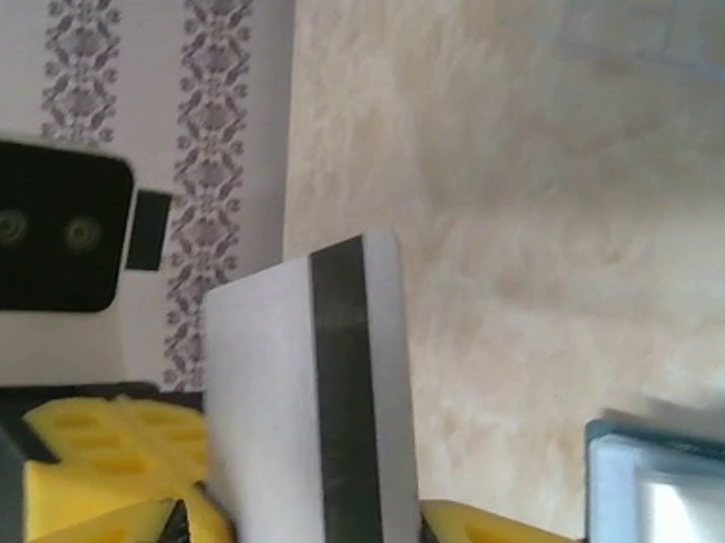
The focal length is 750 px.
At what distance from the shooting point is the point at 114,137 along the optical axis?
0.715 metres

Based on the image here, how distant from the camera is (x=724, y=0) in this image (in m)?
0.233

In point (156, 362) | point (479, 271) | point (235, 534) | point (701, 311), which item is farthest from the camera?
point (156, 362)

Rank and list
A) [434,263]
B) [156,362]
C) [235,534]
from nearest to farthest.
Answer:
1. [235,534]
2. [434,263]
3. [156,362]

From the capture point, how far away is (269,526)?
103mm

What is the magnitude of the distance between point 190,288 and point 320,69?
261 mm

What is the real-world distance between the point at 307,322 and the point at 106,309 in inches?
4.22

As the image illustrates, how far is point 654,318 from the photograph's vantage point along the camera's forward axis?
0.255 m

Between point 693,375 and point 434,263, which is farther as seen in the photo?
point 434,263

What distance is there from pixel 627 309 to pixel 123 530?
222 millimetres

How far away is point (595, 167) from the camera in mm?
287

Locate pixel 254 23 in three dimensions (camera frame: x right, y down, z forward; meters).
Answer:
(-0.113, -0.257, 0.760)

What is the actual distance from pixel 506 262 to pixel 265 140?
47.5 centimetres

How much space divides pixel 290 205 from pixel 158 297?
0.544 feet

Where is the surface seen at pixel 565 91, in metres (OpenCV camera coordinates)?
(0.081, -0.073, 0.306)

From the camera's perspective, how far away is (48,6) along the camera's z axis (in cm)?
69.0

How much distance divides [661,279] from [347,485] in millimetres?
194

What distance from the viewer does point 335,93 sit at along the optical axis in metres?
0.588

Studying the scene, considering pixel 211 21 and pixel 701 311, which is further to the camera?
pixel 211 21

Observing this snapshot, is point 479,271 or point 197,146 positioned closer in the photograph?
point 479,271

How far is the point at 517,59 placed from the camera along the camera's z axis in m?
0.341

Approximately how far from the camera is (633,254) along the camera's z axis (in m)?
0.266

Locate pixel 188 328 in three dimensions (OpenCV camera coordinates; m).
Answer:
(-0.177, 0.057, 0.745)
